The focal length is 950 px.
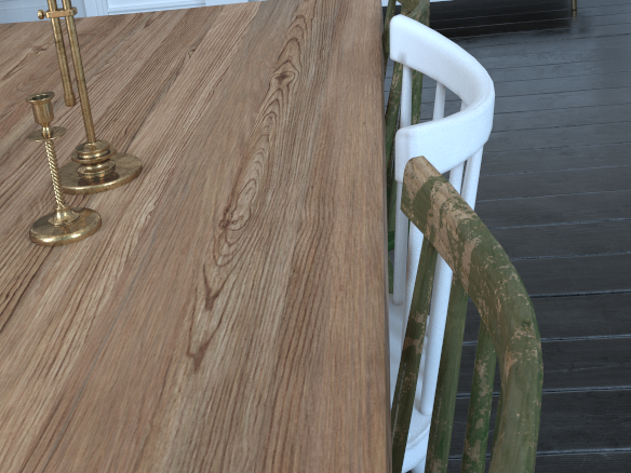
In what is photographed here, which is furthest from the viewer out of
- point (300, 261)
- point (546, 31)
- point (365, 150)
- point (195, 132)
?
point (546, 31)

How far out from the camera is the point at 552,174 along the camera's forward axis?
2.80m

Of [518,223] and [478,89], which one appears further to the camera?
[518,223]

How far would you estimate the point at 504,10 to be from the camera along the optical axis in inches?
181

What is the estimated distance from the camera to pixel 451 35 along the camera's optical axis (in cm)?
428

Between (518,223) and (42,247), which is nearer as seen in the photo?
(42,247)

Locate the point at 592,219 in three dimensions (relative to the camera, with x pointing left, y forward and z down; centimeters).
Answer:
(-72, 252, -5)

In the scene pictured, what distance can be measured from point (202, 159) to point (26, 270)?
1.00 feet

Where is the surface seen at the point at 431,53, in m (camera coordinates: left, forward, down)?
(-0.15, 1.23, -0.24)

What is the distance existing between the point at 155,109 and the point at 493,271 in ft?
2.80

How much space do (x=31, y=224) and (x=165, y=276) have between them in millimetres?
242

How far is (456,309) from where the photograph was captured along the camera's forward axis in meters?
0.81

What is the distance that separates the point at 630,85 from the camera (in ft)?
11.2

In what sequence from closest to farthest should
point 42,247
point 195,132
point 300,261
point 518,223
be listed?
1. point 300,261
2. point 42,247
3. point 195,132
4. point 518,223

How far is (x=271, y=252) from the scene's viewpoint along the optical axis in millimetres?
974

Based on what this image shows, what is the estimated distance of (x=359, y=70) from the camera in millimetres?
1495

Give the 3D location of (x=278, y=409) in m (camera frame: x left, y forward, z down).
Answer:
(0.03, 0.74, 0.13)

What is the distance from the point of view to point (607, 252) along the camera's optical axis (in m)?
2.36

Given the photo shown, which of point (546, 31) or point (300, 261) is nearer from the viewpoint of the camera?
point (300, 261)

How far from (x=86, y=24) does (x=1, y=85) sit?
435 mm

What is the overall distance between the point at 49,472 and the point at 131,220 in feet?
1.36

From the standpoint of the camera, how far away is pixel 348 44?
164 cm

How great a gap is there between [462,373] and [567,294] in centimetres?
38
